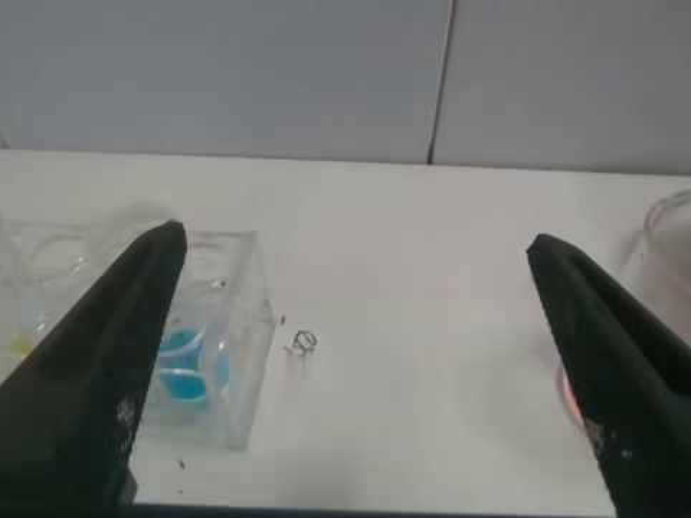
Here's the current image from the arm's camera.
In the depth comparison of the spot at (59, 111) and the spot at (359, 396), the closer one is the spot at (359, 396).
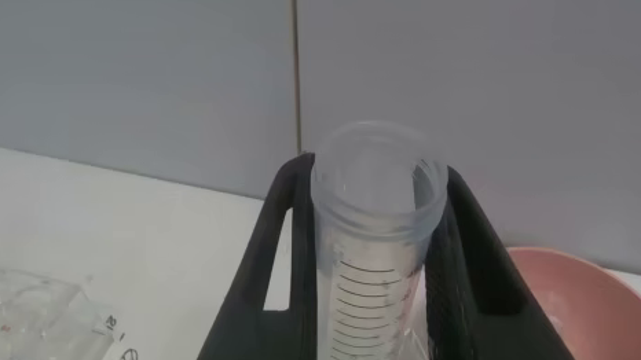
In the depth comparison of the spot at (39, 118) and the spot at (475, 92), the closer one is the spot at (475, 92).
